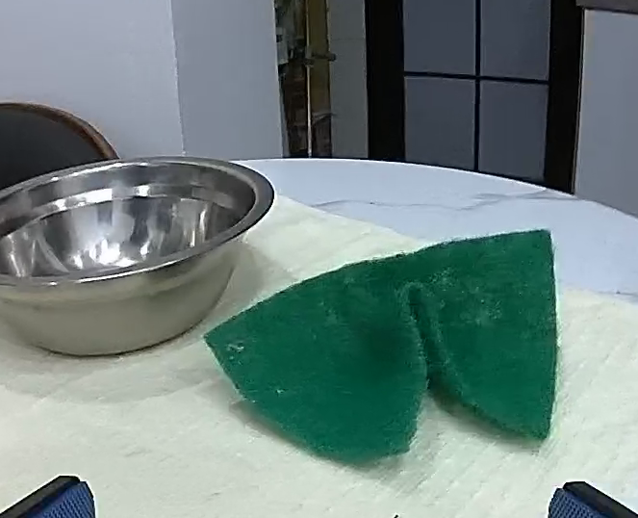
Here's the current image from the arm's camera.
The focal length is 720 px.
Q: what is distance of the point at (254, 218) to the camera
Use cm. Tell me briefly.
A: The estimated depth of the point at (254, 218) from the camera is 28.4 centimeters.
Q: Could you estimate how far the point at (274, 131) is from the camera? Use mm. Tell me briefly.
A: The point at (274, 131) appears at a camera distance of 929 millimeters.
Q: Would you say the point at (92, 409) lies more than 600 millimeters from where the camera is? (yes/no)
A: no
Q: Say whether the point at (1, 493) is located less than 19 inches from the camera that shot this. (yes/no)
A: yes
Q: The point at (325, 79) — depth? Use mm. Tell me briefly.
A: Looking through the camera, the point at (325, 79) is about 2303 millimeters away.
